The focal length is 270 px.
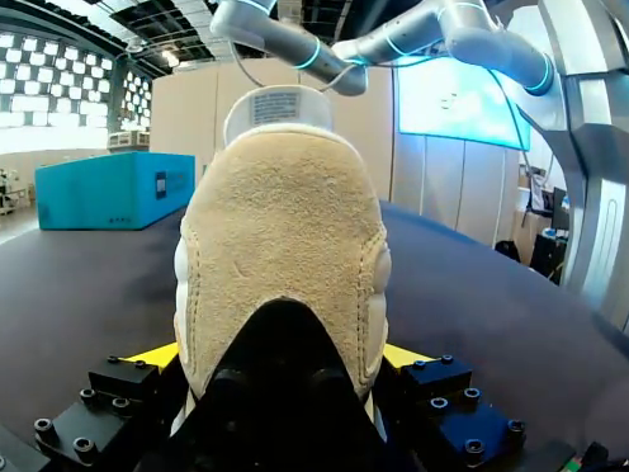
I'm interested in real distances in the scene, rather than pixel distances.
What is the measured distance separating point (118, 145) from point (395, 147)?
4.079 meters

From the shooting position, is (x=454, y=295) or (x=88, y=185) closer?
(x=454, y=295)

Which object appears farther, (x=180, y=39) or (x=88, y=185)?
(x=180, y=39)

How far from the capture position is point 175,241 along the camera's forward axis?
359 mm

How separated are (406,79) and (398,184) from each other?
0.911 metres

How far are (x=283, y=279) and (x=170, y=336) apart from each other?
13.3 cm

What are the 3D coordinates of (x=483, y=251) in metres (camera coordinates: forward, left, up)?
(0.405, -0.300, -0.026)

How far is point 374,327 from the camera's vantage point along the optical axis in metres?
0.084

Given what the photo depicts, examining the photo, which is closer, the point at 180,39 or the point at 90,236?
the point at 90,236

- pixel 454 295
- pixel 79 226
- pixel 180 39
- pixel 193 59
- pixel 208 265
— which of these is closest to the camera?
pixel 208 265

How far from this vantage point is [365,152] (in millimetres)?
2175

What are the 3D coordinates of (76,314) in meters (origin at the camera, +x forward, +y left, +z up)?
(0.148, 0.192, -0.064)

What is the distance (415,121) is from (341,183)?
2075mm

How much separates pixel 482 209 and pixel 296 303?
2.938 m

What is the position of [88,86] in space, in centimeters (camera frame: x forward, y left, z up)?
(355.2, 475.5, 335.3)

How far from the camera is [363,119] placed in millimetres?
2099

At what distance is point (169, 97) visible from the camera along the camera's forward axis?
2.149 metres

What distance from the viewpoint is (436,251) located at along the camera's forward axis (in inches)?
15.26

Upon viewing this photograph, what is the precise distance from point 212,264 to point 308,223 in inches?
1.19

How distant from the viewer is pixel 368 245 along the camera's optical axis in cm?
8.1

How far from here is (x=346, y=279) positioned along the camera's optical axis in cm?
7.8

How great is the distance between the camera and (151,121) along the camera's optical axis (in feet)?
7.334

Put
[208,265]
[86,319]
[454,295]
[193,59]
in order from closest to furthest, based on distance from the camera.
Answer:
[208,265] → [86,319] → [454,295] → [193,59]
